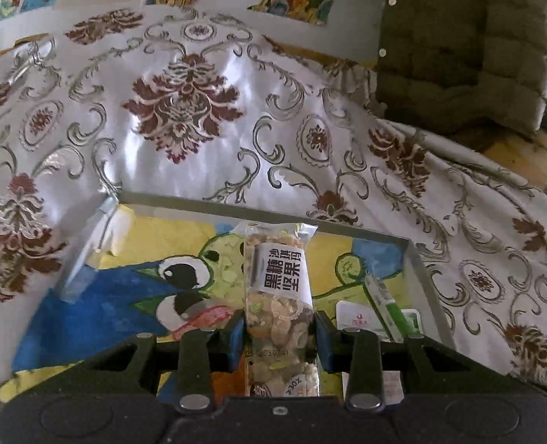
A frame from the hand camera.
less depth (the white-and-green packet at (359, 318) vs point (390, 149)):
the white-and-green packet at (359, 318)
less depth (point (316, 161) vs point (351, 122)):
point (316, 161)
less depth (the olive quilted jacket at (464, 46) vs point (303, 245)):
point (303, 245)
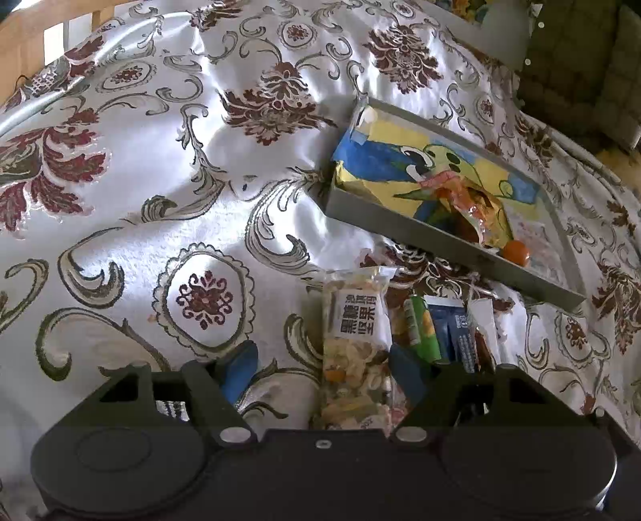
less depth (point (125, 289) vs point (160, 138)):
point (125, 289)
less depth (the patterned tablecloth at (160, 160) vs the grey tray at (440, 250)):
the patterned tablecloth
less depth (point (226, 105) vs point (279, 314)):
point (279, 314)
